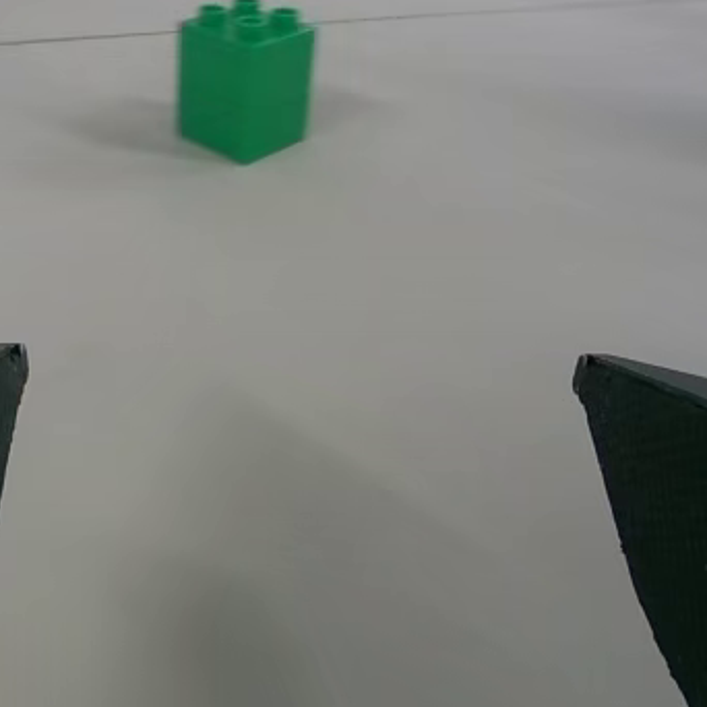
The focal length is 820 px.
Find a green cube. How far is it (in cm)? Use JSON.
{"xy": [244, 56], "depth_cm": 23.9}
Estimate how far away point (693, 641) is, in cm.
7.5
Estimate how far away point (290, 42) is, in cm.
24.8
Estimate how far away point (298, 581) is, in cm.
12.6
